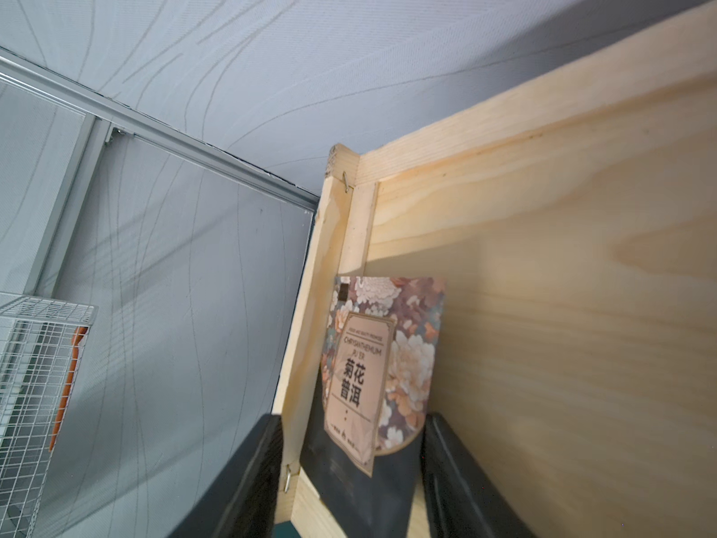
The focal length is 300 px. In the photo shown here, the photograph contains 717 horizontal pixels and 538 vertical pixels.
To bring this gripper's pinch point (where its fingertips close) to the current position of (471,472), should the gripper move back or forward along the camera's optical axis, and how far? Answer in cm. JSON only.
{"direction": "back", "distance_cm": 2.5}

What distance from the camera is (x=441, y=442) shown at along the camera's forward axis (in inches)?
3.19

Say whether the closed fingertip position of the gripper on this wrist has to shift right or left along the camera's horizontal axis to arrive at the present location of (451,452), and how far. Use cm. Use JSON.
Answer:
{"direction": "right", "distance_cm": 2.8}

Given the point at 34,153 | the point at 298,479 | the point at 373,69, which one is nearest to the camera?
the point at 298,479

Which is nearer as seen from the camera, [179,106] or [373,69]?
[373,69]

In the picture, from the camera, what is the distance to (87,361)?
1.508 ft

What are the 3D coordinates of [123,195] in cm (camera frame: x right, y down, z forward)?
(-39.6, -11.6, 48.2)

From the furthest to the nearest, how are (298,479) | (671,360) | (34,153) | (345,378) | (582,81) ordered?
1. (34,153)
2. (298,479)
3. (345,378)
4. (582,81)
5. (671,360)

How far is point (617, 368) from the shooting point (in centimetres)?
7.7

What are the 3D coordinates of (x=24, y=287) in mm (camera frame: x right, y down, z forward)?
(-474, 24, 400)

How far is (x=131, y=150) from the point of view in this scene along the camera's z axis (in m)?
0.485

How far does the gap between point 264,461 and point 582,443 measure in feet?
0.265

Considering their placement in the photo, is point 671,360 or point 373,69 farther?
point 373,69

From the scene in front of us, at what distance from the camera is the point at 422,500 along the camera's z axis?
0.321ft

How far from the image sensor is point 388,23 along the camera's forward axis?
0.248 metres

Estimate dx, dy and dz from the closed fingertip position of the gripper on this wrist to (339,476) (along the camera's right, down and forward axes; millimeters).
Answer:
(-3, 26, 21)

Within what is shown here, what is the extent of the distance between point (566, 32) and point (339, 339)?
27.2 cm

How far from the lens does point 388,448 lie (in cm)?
9.9

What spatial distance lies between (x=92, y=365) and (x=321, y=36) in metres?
0.558

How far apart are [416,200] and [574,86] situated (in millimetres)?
64

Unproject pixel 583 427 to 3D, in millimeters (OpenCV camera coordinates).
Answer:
(55, 37, 79)

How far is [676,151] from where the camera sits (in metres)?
0.080

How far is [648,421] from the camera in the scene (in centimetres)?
7.1

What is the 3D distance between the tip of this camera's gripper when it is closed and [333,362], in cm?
4.4

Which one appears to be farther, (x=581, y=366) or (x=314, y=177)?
(x=314, y=177)

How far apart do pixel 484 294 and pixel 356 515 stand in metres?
0.084
